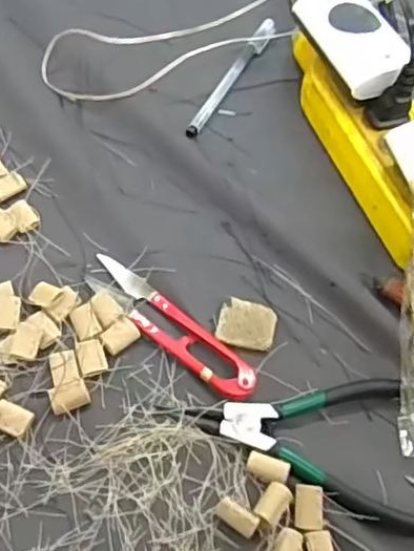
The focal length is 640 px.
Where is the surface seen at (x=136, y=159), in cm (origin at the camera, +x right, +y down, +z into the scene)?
(-4.8, -7.9, 42.4)

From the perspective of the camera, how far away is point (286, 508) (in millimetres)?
318

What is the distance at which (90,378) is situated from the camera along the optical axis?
34.7 cm

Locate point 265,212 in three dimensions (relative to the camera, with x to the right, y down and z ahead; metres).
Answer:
(0.037, -0.041, 0.413)

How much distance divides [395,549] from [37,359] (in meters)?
0.20

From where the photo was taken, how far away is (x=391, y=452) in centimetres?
34.6

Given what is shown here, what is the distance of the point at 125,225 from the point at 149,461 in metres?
0.15

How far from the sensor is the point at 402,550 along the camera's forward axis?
0.32m

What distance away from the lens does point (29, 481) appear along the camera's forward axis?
31.6 cm

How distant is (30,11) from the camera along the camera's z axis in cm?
48.2

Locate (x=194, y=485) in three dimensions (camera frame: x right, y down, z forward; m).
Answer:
(-0.007, 0.105, 0.326)

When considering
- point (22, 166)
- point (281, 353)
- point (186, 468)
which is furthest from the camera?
point (22, 166)

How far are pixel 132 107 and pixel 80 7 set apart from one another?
11.1 centimetres

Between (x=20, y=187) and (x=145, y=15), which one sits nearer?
(x=20, y=187)

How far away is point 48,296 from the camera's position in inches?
14.12

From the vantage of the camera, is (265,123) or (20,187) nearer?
(20,187)

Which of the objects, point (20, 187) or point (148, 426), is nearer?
point (148, 426)

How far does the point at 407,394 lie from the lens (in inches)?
13.93

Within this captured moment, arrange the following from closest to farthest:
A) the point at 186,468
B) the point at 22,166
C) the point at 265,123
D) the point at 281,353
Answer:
the point at 186,468, the point at 281,353, the point at 22,166, the point at 265,123

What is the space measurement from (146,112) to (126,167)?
0.175ft

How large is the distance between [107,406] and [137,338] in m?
0.04

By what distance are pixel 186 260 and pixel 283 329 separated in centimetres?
7.1

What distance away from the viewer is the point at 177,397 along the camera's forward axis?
34.8cm
